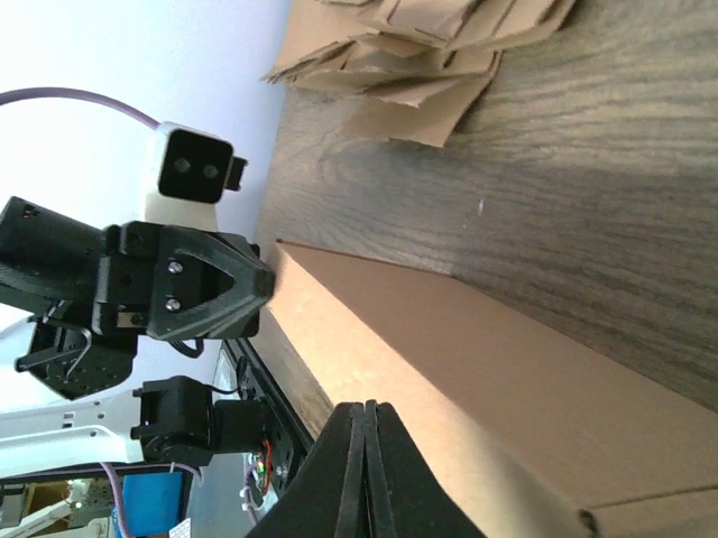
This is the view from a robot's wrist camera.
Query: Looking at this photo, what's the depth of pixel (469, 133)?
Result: I'd estimate 313 mm.
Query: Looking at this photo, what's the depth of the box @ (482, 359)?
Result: I'd estimate 143 mm.
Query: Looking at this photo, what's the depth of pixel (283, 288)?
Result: I'd estimate 211 mm.
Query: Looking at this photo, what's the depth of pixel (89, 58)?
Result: I'd estimate 631 mm.
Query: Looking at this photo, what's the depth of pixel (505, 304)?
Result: I'd estimate 262 mm.
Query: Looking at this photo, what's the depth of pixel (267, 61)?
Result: I'd estimate 742 mm.
